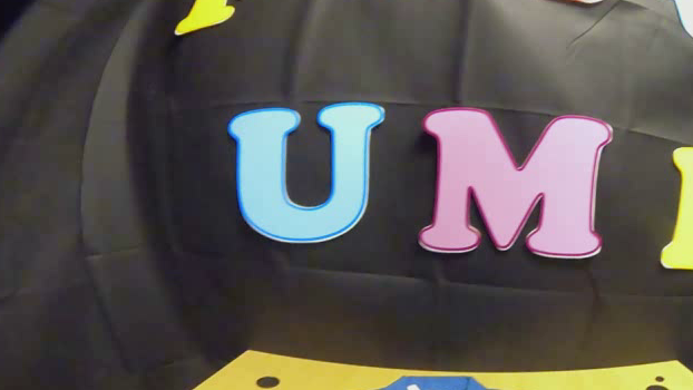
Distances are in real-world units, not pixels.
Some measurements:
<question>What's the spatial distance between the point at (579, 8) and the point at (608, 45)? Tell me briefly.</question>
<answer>Looks like 11.4 centimetres.</answer>
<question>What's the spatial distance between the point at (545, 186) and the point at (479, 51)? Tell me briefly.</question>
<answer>Looks like 33.0 centimetres.</answer>
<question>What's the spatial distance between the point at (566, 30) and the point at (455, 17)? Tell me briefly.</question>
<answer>Looks like 22.7 centimetres.</answer>
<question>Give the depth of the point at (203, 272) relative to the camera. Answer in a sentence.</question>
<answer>The depth is 85.6 centimetres.</answer>
